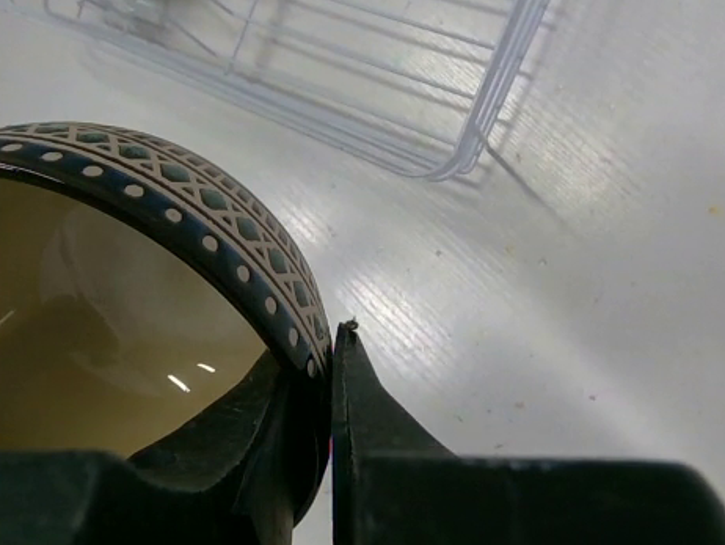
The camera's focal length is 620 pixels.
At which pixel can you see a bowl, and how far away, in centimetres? [46, 302], 16.5 cm
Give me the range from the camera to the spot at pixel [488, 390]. Around 38.0 cm.
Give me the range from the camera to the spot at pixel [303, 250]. 43.4 cm.
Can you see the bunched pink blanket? no
